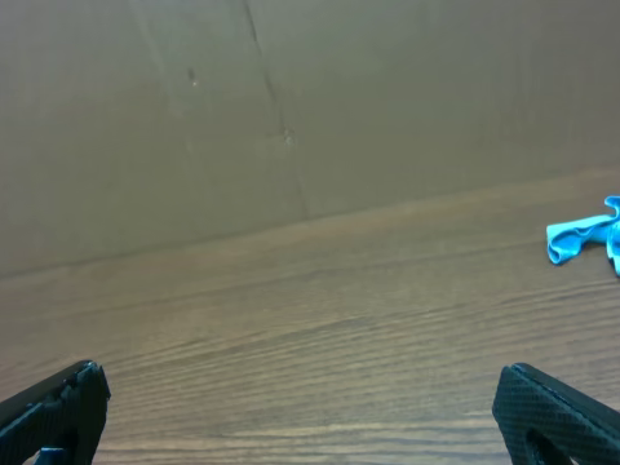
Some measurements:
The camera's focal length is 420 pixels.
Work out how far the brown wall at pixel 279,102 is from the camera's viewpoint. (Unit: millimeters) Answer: I'd estimate 564mm.
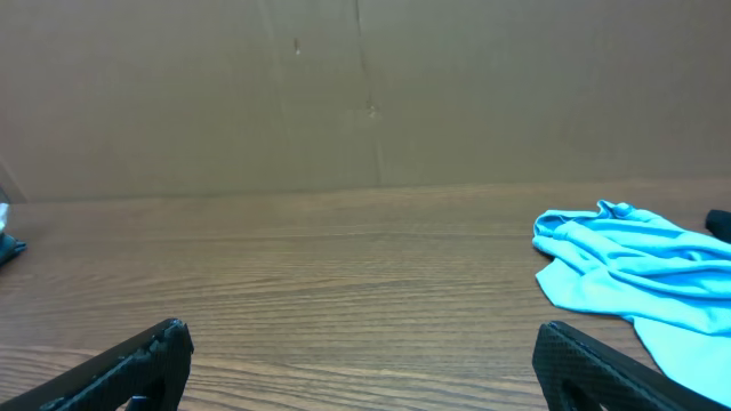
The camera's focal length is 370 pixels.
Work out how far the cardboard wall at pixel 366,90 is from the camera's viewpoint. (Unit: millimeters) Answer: I'd estimate 572mm.
